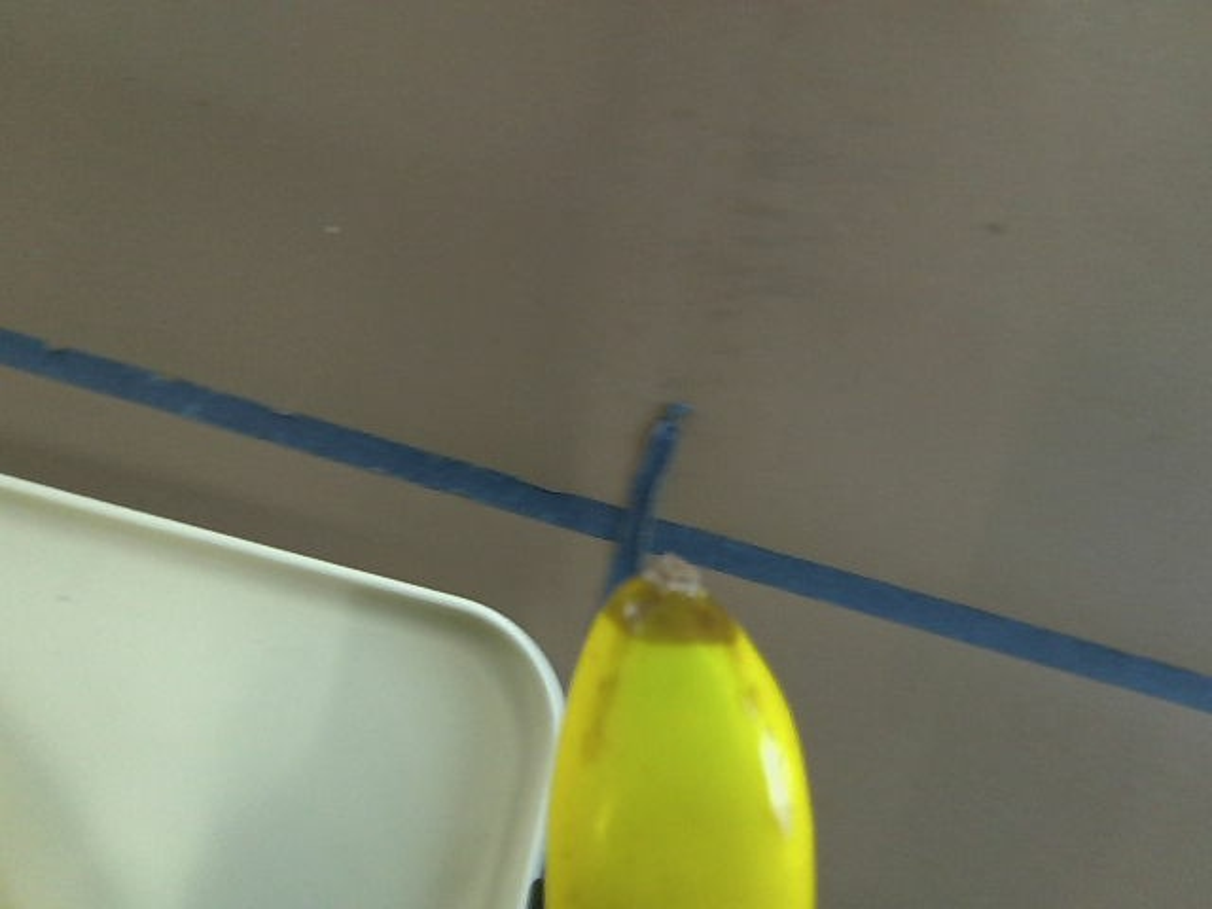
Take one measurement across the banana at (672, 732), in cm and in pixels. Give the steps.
Real span ~ 3.1 cm
Opposite edges: (561, 732), (796, 732)
Apparent span = 796 - 561 = 235 px
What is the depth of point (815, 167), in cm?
24.9
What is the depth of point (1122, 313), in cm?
24.9
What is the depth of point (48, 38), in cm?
24.5
